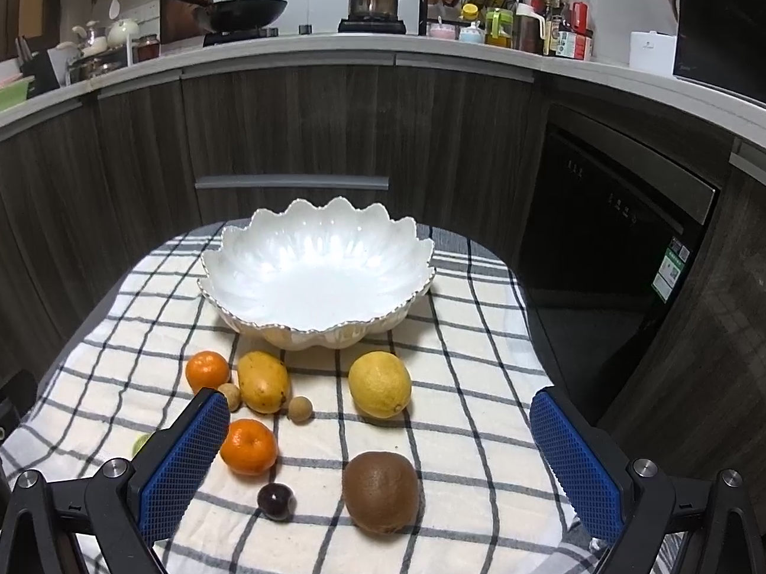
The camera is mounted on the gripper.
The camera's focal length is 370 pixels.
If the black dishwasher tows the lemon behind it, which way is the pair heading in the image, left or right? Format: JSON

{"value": "right"}

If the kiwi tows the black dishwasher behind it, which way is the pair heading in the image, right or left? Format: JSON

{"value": "left"}

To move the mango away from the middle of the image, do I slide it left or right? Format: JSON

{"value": "left"}

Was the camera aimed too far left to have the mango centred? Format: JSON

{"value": "no"}

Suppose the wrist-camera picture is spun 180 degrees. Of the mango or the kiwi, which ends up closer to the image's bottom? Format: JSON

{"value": "the mango"}

